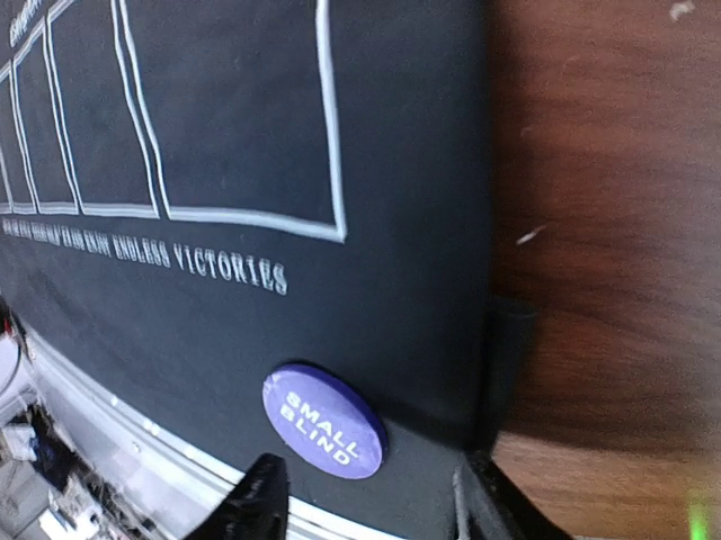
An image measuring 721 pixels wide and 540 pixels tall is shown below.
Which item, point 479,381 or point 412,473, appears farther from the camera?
point 412,473

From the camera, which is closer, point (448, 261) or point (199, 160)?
point (448, 261)

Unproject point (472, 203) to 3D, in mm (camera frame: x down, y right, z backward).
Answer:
(-12, 20, -68)

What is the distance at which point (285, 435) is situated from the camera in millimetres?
129

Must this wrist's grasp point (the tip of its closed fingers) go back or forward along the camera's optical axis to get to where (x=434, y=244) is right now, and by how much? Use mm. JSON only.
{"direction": "back", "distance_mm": 17}

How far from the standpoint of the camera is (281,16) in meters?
0.07

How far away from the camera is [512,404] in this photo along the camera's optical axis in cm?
9.7

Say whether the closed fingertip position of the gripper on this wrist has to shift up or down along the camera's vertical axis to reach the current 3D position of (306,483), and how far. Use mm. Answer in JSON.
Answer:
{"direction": "down", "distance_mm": 34}

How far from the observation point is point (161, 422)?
0.627 ft

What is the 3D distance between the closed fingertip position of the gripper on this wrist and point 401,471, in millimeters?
23

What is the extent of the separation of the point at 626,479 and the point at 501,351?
0.07 meters

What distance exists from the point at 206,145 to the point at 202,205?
0.02 meters

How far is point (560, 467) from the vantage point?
0.10m

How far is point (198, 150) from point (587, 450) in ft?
0.47

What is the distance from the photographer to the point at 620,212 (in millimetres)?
67

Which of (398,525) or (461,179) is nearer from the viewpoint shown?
(461,179)

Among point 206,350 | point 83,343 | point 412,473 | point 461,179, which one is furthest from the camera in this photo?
point 83,343

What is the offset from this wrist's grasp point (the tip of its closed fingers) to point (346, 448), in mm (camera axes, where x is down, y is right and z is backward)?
(4, -8, -22)

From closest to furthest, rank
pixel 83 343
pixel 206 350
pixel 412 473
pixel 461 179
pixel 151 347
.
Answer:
pixel 461 179 → pixel 412 473 → pixel 206 350 → pixel 151 347 → pixel 83 343

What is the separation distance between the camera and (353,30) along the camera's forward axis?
6.1 centimetres

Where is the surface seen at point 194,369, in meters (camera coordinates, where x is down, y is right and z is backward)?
(0.043, -0.073, -0.148)

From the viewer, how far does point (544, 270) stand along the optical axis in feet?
0.26

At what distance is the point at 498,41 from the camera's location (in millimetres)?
62

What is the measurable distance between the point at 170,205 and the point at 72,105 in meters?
0.08

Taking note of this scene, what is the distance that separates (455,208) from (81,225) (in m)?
0.18

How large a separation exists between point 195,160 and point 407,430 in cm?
9.7

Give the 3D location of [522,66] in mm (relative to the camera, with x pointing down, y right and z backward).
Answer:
(-39, 30, -63)
